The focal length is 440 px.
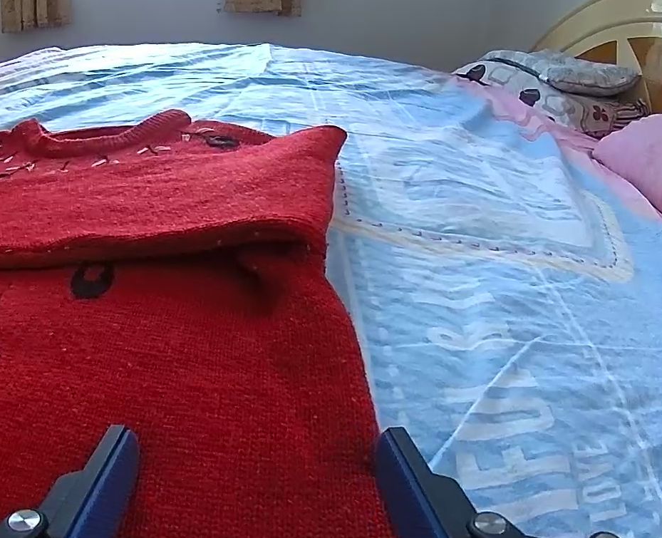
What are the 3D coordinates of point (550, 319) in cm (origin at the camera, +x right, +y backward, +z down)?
(11.3, -20.3, 2.2)

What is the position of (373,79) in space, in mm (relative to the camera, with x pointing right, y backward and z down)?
(89, -764, -354)

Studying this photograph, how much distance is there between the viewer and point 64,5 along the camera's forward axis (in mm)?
1516

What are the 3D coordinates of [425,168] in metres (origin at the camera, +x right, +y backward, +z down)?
(0.080, -0.354, -0.084)

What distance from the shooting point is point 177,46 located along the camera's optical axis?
1028mm

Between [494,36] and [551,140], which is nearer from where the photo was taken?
[551,140]

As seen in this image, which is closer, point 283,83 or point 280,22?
point 283,83

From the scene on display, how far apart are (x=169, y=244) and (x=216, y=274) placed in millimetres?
23

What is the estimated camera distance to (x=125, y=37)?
172.3 centimetres

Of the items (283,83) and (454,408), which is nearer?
(454,408)

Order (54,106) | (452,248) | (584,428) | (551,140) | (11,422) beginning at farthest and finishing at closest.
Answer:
(551,140)
(54,106)
(452,248)
(584,428)
(11,422)

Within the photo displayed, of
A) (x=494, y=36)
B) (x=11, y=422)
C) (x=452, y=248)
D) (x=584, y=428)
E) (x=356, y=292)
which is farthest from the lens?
(x=494, y=36)

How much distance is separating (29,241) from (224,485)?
0.143m

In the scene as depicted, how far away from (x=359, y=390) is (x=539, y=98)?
1.086 metres

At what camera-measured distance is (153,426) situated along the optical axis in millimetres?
111

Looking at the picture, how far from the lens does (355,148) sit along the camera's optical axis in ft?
1.211

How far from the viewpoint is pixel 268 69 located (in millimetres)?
719

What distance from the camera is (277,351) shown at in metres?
0.141

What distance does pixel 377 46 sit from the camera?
186.9 centimetres

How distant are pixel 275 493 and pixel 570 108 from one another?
3.564 ft

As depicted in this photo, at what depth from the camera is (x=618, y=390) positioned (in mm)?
166

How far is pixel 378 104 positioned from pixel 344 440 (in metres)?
0.504

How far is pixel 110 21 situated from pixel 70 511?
2.253 meters
